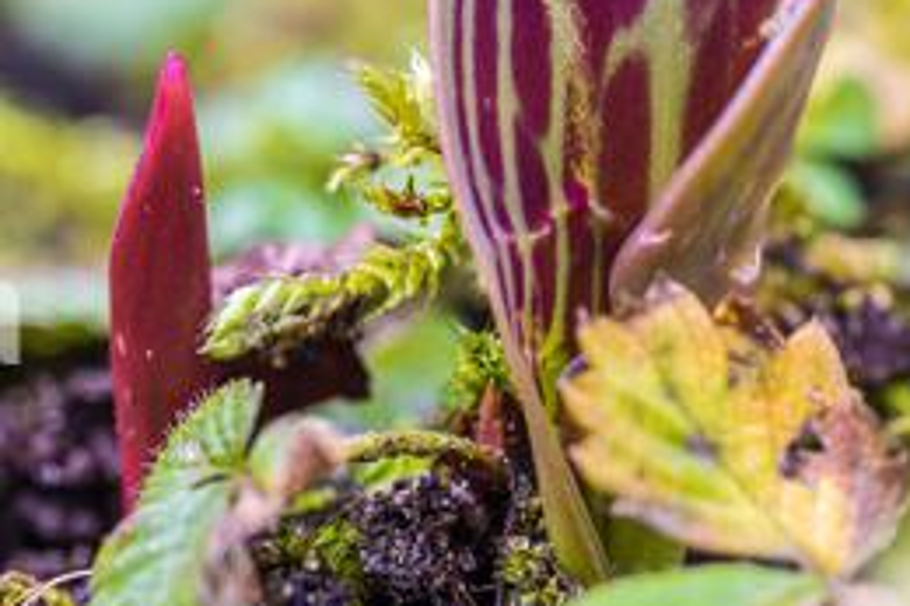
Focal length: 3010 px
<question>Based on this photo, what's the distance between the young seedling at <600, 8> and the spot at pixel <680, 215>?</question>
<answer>Roughly 18 mm.</answer>
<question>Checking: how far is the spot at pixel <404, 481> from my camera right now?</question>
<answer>Roughly 198 mm.</answer>
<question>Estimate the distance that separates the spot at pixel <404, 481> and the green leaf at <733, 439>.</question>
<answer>30 mm or so.</answer>
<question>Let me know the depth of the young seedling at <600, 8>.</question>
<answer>193 mm from the camera.</answer>
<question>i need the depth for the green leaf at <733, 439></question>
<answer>Around 176 mm.</answer>
